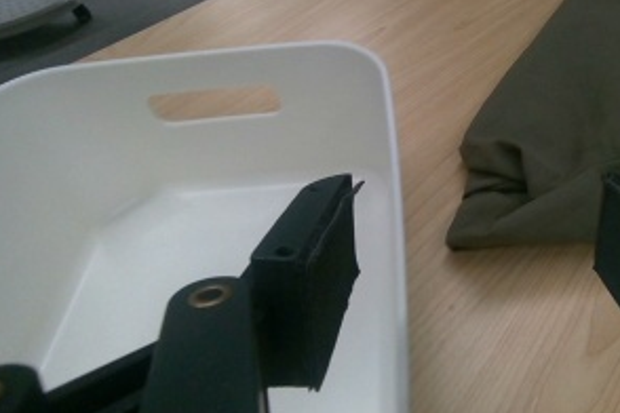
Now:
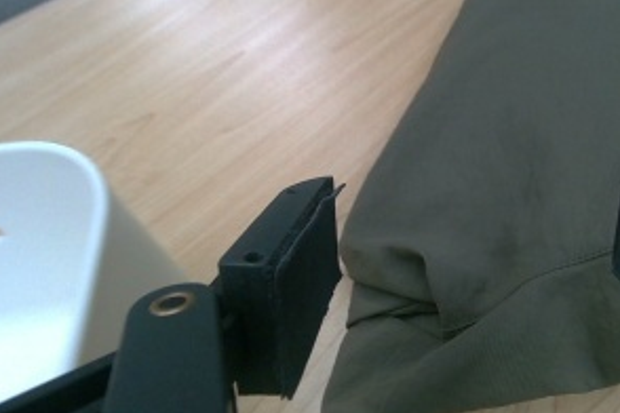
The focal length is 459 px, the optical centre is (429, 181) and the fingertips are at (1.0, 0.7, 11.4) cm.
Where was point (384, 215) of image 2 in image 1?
[494, 129]
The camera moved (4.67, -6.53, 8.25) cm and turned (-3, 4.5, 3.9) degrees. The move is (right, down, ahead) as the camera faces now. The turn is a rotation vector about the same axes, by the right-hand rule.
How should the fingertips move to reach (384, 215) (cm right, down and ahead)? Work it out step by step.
In image 1: (494, 129)
Lens distortion: small
Corrected for the turn = (494, 129) rotated by (3, -4.5, -3.9) degrees = (453, 102)
Parallax in y = 102 − 215 = -113 px
Pixels from centre = 102 − 181 = -79 px
Depth = (focal length × move down − pixels from centre × move ahead) / parallax = (459 × (-6.53) − (-79) × 8.25) / (-113) = (-2997.27 − (-651.75)) / (-113) = -2345.52 / (-113) = 20.8 cm
Right of the camera = (x − centre x) × depth / focal length = (384 − 429) × 20.8 / 459 = -2.0 cm
Down from the camera = (y − centre y) × depth / focal length = (215 − 181) × 20.8 / 459 = 1.5 cm
From the fingertips = (right, down, depth) − fingertips = (-2.0, 1.5, 20.8) − (1.0, 0.7, 11.4) = (-3.0, 0.8, 9.4) cm
Would closing now pinch that exact spot? no
